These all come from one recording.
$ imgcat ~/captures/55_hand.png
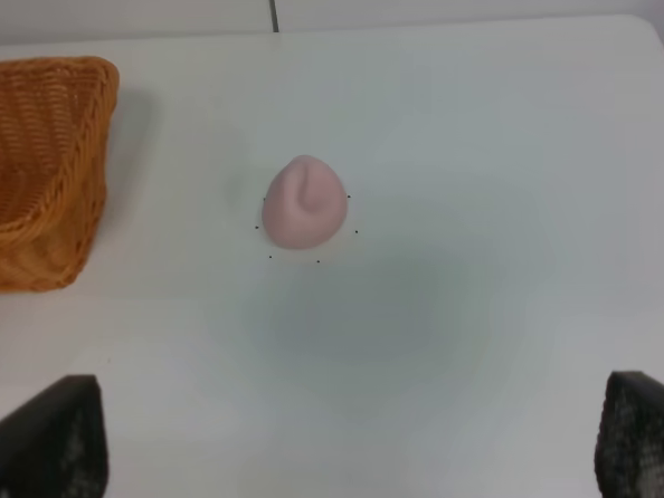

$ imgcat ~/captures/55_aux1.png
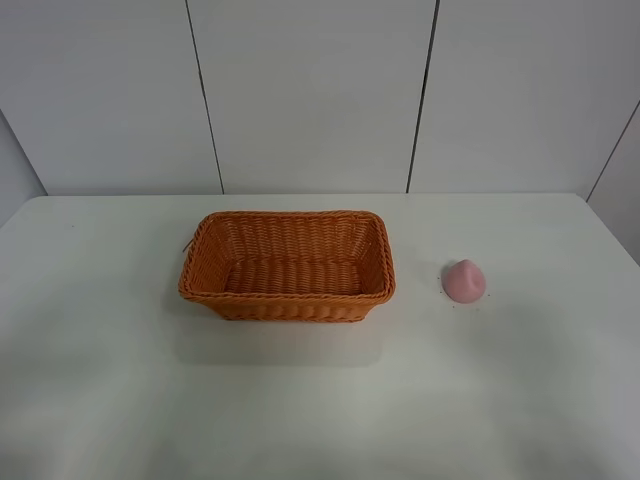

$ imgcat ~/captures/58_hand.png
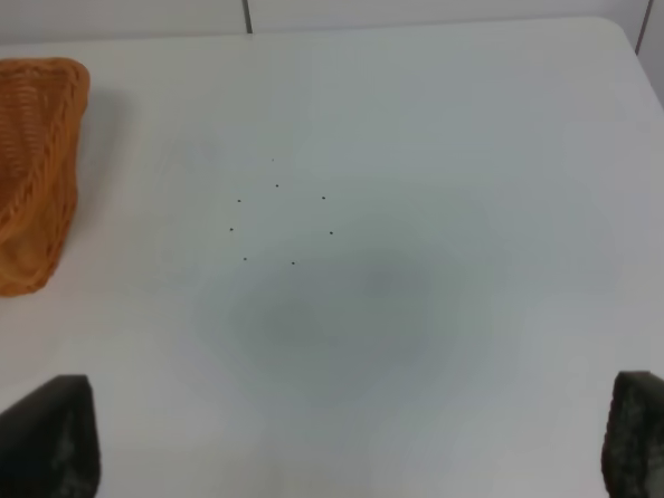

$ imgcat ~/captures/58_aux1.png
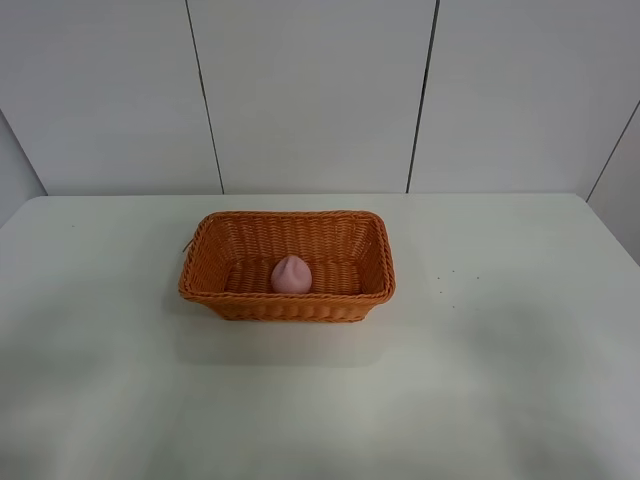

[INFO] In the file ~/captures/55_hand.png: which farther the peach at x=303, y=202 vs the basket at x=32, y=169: The basket.
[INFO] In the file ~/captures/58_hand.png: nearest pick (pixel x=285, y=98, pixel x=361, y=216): Pixel x=361, y=216.
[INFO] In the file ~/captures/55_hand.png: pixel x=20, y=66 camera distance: 52.2 centimetres.
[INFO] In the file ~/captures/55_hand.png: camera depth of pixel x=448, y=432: 39.1 centimetres.
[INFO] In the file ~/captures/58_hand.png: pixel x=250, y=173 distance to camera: 54.8 centimetres.
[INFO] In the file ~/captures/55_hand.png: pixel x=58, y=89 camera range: 53.1 centimetres.
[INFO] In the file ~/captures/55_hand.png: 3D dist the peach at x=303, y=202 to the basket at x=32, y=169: 24.8 centimetres.
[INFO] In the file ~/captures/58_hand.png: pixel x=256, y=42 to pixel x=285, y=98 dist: 10.1 centimetres.
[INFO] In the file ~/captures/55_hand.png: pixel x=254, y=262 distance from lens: 48.5 centimetres.
